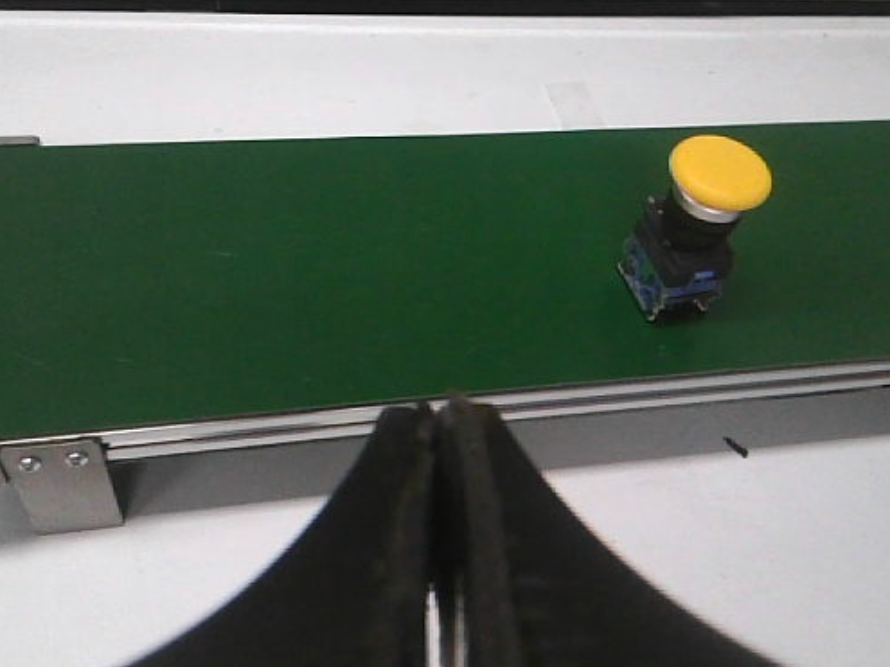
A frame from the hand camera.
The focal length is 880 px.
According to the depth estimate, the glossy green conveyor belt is 35 centimeters from the camera.
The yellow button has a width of 4 centimeters.
